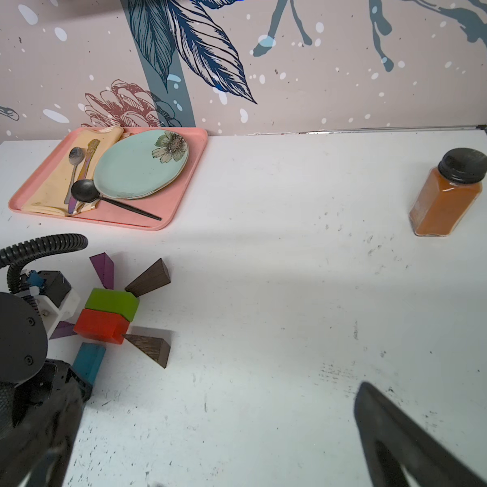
The pinwheel @ (110, 313) lies to the gripper's left.
In the pointing direction, the distance still to close between the jaws and the pinwheel @ (110, 313) is 22cm.
